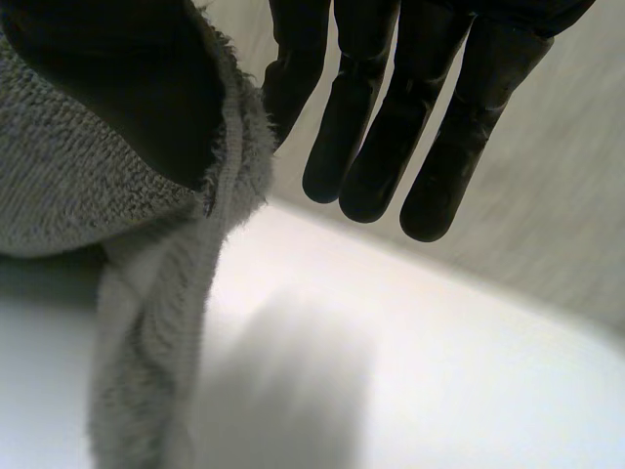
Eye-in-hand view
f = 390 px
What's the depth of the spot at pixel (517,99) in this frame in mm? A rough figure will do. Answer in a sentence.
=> The spot at pixel (517,99) lies at roughly 530 mm from the camera.
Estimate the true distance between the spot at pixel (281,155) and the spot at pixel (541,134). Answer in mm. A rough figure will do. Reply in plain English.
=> Straight-line distance, the spot at pixel (281,155) to the spot at pixel (541,134): 379 mm.
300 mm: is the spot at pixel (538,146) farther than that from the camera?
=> yes
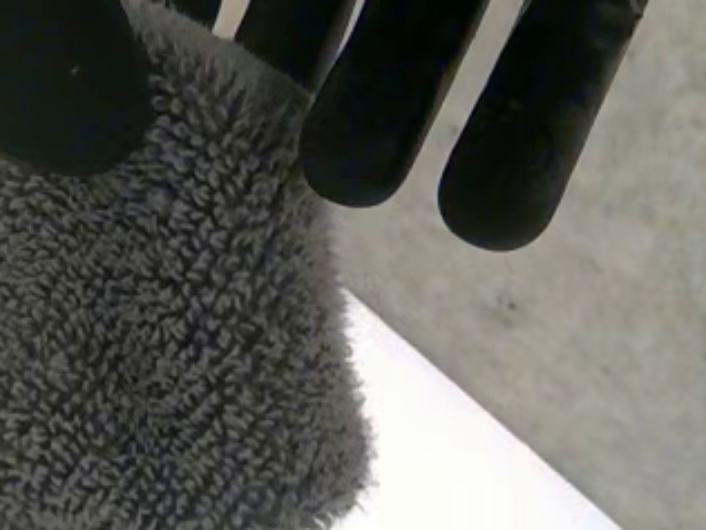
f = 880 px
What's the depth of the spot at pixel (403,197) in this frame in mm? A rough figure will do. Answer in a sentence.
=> The spot at pixel (403,197) lies at roughly 713 mm from the camera.
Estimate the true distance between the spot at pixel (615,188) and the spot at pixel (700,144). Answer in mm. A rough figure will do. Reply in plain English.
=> Straight-line distance, the spot at pixel (615,188) to the spot at pixel (700,144): 62 mm.
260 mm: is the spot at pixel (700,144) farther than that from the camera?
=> yes
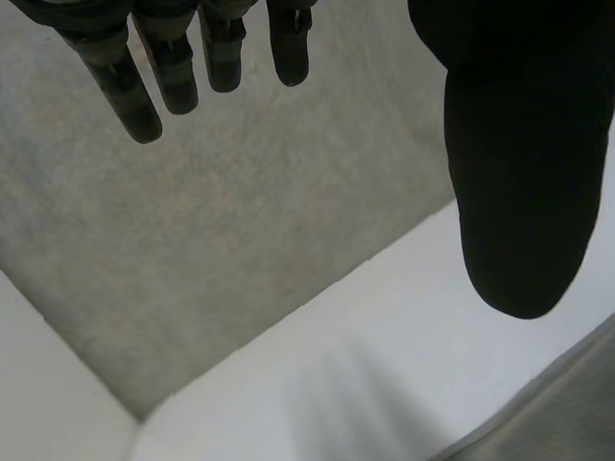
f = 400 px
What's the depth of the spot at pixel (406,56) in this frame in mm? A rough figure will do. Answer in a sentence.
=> The spot at pixel (406,56) lies at roughly 577 mm from the camera.
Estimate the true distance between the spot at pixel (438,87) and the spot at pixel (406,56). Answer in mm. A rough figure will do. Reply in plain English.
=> Straight-line distance, the spot at pixel (438,87) to the spot at pixel (406,56): 66 mm.
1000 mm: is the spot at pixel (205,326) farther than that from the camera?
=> no
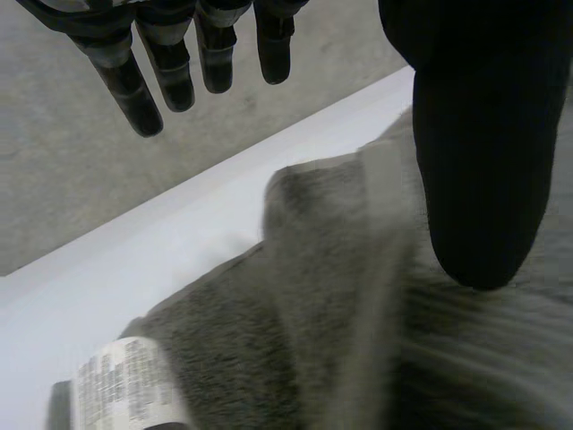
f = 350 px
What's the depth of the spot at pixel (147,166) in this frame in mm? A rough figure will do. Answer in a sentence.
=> The spot at pixel (147,166) lies at roughly 584 mm from the camera.
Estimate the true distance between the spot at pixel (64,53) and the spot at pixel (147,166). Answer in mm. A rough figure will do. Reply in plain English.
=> Straight-line distance, the spot at pixel (64,53) to the spot at pixel (147,166): 194 mm.
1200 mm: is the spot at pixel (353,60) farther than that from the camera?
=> no
